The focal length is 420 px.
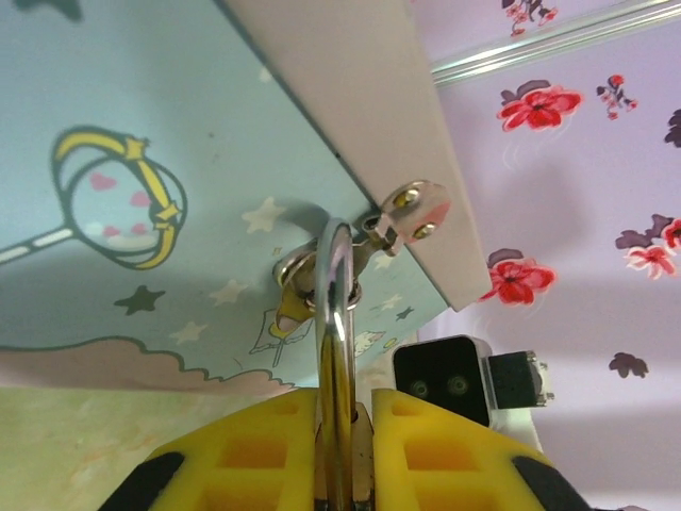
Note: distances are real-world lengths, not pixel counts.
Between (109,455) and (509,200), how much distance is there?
24.71 inches

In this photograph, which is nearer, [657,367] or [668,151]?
[657,367]

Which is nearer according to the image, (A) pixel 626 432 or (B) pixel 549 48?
(A) pixel 626 432

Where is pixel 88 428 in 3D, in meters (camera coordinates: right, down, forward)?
(-0.081, 0.056, 0.134)

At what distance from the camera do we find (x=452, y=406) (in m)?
0.178

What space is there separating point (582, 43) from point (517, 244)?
329mm

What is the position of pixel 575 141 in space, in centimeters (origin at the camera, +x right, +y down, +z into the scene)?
(35.4, -17.2, 62.5)

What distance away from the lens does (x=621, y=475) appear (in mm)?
526

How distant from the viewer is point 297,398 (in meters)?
0.084

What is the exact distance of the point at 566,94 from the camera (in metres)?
0.642

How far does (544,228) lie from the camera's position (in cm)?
61.8

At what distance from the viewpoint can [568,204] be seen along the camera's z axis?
612 millimetres

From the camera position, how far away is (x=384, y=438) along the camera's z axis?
0.070 m

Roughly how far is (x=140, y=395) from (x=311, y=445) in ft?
0.370

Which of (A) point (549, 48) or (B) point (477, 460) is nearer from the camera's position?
(B) point (477, 460)

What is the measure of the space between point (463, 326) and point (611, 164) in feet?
1.042

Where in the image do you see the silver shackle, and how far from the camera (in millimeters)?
(336, 308), 70 millimeters

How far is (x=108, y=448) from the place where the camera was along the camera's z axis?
0.139 meters
